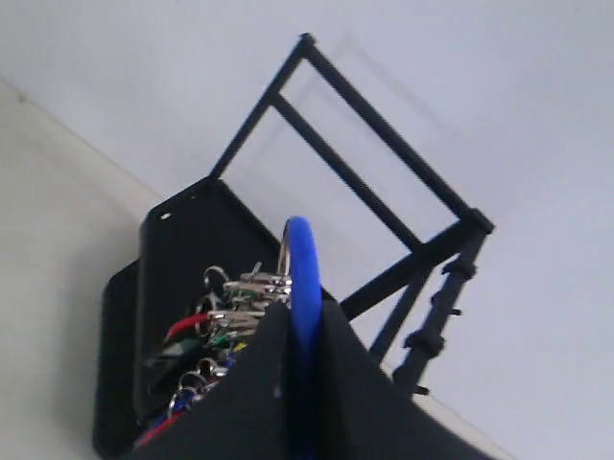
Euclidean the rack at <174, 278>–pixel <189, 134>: 0.238m.
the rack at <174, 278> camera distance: 0.459m.
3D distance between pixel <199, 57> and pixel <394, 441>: 0.548m.
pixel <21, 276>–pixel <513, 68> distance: 0.577m.
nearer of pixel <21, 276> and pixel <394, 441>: Pixel <394, 441>.
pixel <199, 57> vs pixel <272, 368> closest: Pixel <272, 368>.
